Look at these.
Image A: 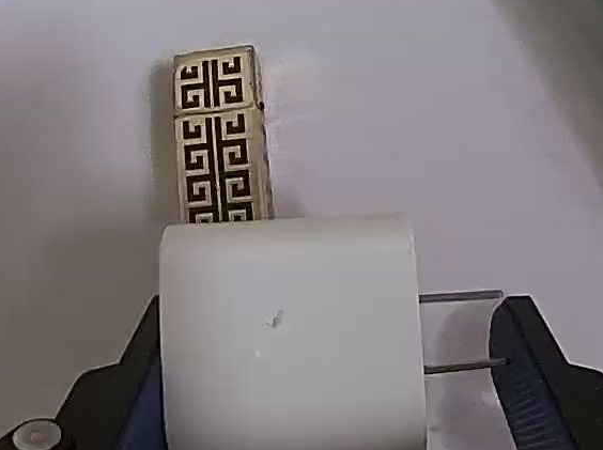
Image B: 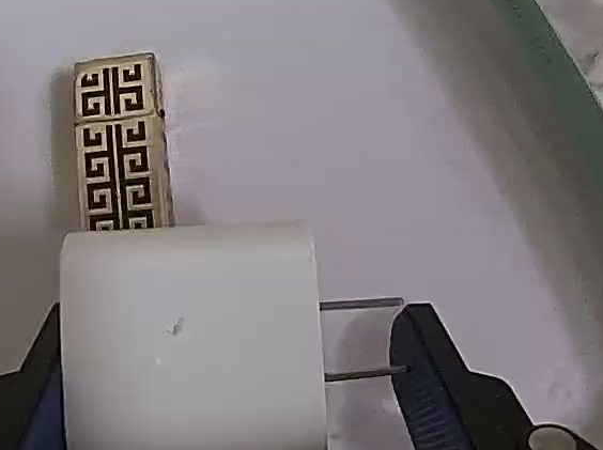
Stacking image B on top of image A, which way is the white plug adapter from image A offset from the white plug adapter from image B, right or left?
Right.
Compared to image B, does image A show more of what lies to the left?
Yes.
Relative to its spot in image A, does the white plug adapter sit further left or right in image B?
Left.
